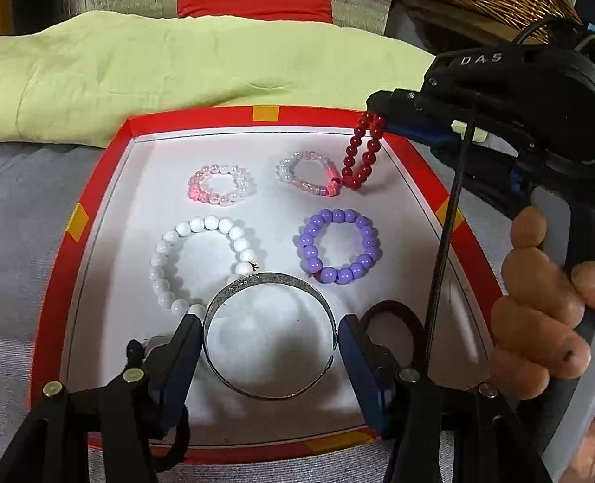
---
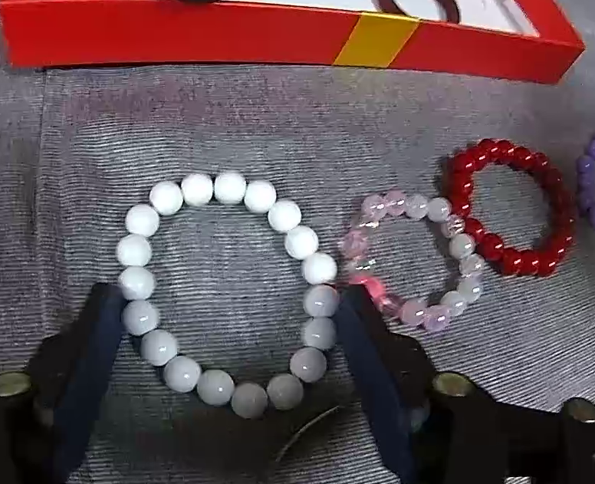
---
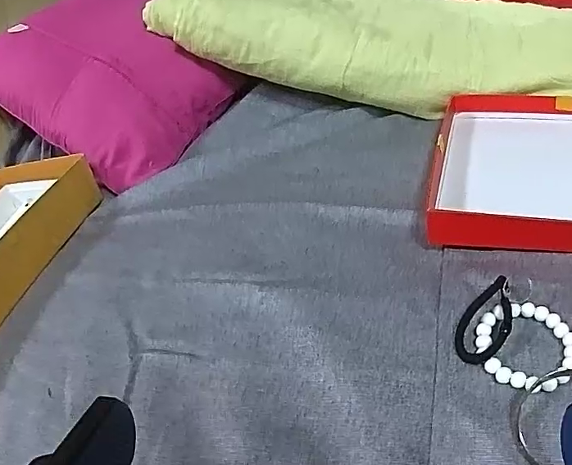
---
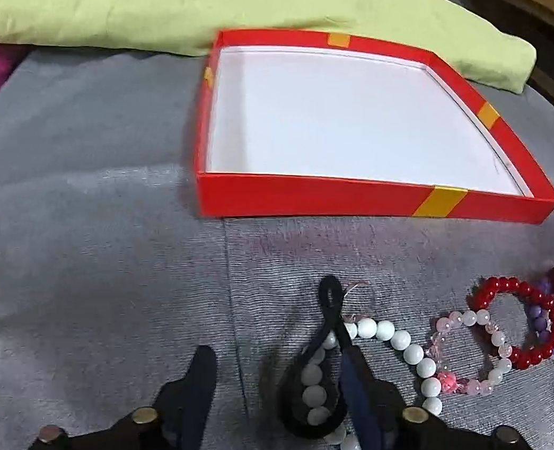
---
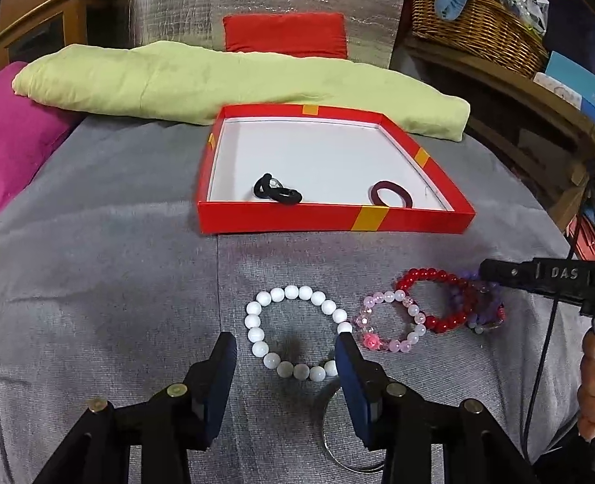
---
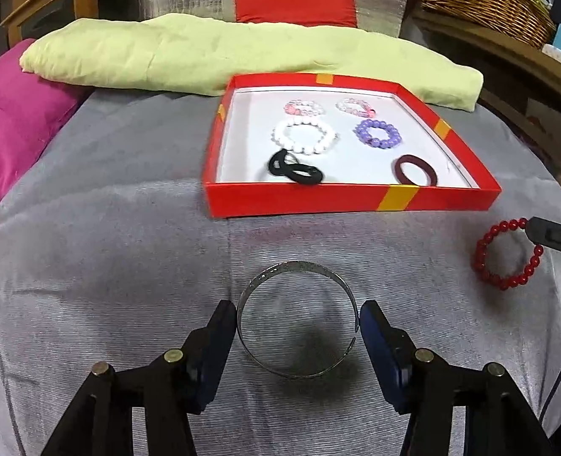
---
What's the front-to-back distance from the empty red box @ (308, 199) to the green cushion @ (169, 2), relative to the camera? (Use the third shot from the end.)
11.5 centimeters
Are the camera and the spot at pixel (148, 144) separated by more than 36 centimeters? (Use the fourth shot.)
no
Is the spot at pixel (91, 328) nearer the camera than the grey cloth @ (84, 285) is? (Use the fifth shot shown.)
yes
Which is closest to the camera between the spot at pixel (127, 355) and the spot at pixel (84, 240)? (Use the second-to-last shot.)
the spot at pixel (127, 355)
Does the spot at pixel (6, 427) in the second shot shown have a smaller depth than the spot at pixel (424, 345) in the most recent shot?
yes
